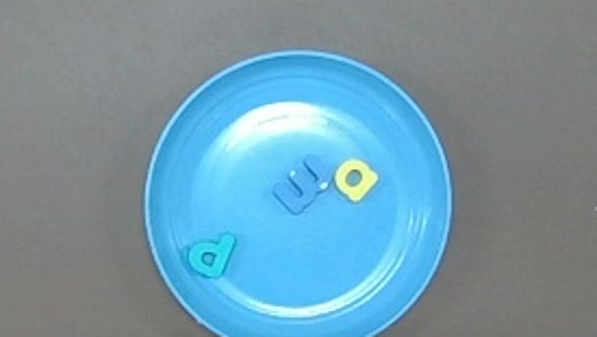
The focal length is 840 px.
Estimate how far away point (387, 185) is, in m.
0.56
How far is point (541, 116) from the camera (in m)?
0.56
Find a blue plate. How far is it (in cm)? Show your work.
Position in the image: (305, 294)
Endpoints: (144, 204), (450, 204)
Span in the image = 450 - 144 = 306 px
Real span ~ 19.7 cm
Depth = focal length * real span / span in the image = 840 * 19.7 / 306 = 54.1 cm
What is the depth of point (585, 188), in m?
0.56
